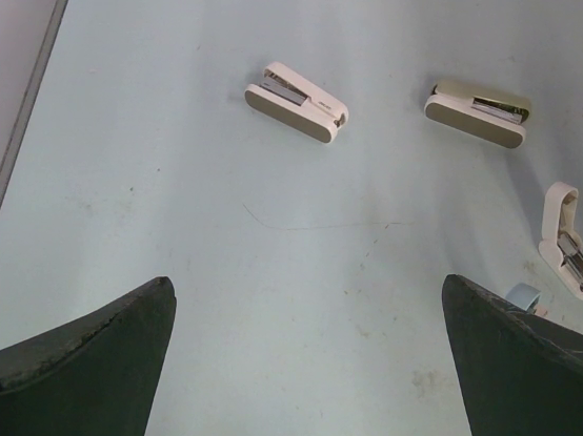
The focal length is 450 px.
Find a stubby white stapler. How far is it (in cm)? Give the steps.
Pixel: (285, 97)
Edges: (284, 123), (311, 83)
Size in the image = √((311 − 284)² + (123 − 83)²) = 48 px
Physical size ≈ 4.9 cm
Distance from the camera = focal length × physical size ÷ size in the image = 450 × 4.9 ÷ 48 = 45.9 cm
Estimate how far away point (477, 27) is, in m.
0.540
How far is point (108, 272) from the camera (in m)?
0.402
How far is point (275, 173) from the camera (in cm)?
44.8
